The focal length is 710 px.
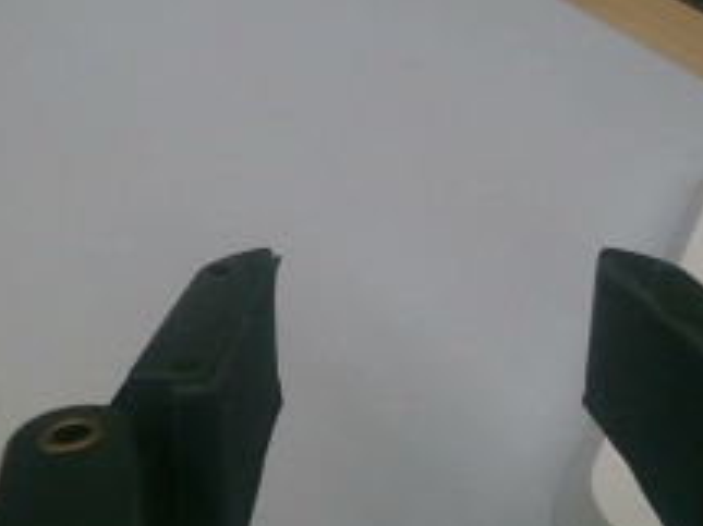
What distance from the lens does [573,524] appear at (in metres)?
0.205

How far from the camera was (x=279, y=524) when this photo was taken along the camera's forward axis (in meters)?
0.212

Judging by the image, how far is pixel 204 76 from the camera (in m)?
0.335

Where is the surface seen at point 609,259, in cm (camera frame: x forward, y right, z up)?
(9.6, 3.5, 0.0)

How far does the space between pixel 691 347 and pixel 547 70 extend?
30.9 centimetres

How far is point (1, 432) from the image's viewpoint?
0.726 feet

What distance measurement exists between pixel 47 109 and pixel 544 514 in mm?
259

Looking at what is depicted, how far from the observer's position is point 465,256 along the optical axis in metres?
0.281

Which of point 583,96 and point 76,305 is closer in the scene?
point 76,305

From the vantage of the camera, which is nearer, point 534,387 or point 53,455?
point 53,455

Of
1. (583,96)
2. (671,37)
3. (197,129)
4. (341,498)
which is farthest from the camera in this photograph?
(671,37)

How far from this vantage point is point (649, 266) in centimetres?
9.4

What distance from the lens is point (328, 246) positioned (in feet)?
0.913

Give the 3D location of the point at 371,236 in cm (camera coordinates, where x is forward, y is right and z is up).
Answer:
(28.3, 0.8, 1.0)

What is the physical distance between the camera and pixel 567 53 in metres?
0.370

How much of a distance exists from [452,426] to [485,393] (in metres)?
0.018

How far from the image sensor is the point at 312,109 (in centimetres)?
32.7

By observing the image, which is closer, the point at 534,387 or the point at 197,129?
the point at 534,387

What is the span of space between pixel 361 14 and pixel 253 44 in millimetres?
63

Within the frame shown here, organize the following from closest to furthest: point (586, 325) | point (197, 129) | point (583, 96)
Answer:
point (586, 325)
point (197, 129)
point (583, 96)

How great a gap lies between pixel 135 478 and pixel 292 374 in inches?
7.19

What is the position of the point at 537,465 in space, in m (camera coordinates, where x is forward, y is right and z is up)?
(0.230, 0.060, -0.066)

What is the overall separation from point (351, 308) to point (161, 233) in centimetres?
8.0
